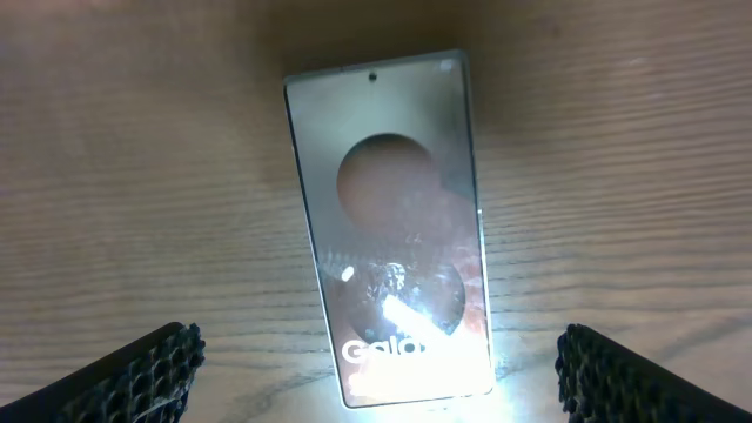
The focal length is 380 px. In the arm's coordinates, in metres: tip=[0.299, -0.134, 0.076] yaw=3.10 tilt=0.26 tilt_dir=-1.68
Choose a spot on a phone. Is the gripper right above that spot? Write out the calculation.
Phone: at (388, 223)
Going straight down, the gripper lands at: (373, 258)
Error right in the picture ≈ 0.006 m
Error up in the picture ≈ 0.016 m
Picture right, in the arm's axes = (cos(yaw), sin(yaw)) = (cos(3.10), sin(3.10)) = (-0.999, 0.042)
Picture up, in the arm's axes = (-sin(yaw), cos(yaw)) = (-0.042, -0.999)
Move = error right × picture right + error up × picture up = 0.006 × (-0.999, 0.042) + 0.016 × (-0.042, -0.999) = (-0.007, -0.016) m
Target = tip + move = (0.299, -0.134) + (-0.007, -0.016) = (0.292, -0.150) m
Distance to move = √((-0.007)² + (-0.016)²) = 0.017 m
Lined up (within 0.02 m)? 0.017 < 0.02, so yes
